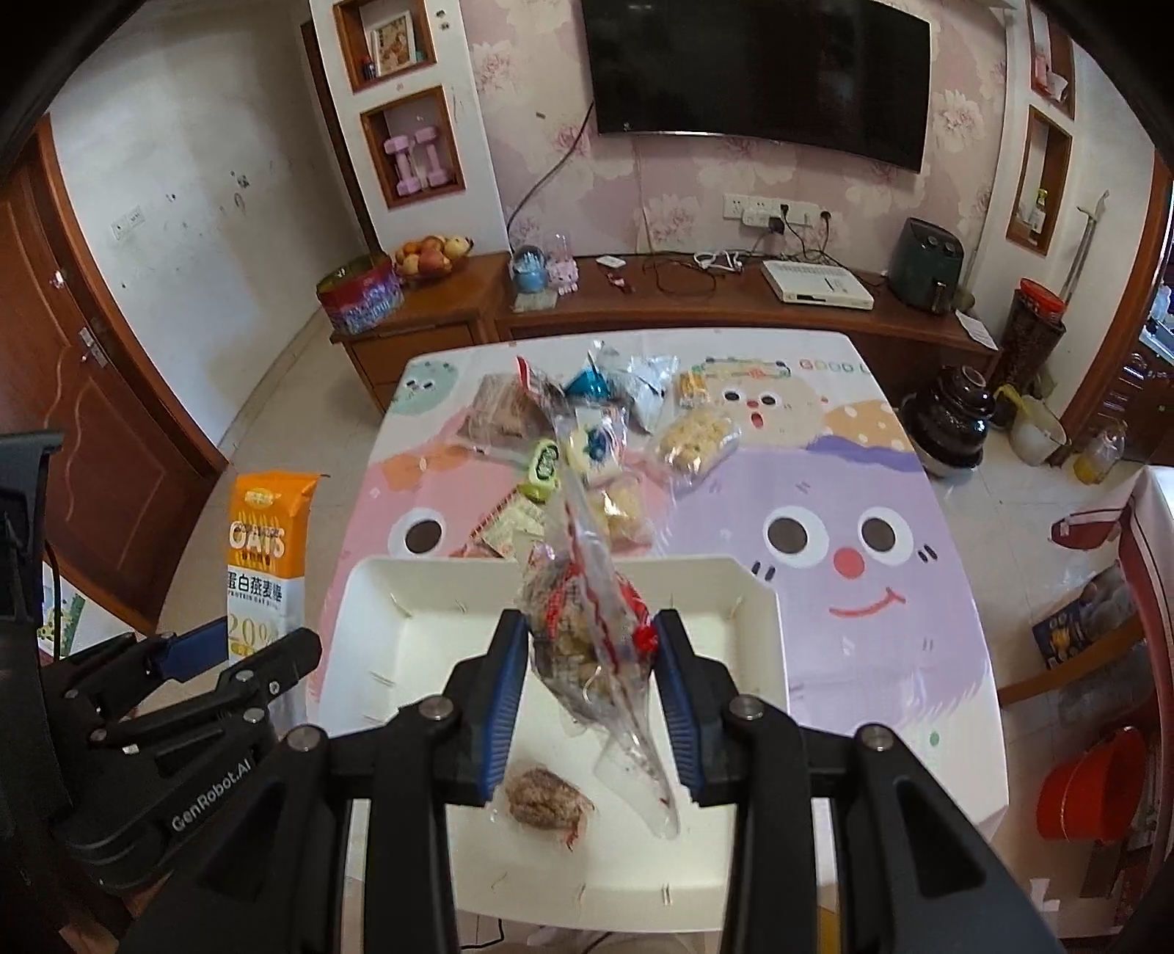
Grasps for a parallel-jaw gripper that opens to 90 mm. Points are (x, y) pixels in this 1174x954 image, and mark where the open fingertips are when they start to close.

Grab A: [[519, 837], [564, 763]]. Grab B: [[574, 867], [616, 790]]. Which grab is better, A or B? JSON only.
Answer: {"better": "A", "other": "misses"}

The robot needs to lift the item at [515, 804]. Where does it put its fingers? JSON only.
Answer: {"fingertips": [[528, 840], [564, 762]]}

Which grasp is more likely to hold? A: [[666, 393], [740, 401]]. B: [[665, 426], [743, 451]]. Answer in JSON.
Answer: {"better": "B", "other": "off_balance"}

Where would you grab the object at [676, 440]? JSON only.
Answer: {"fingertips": [[663, 429], [744, 439]]}

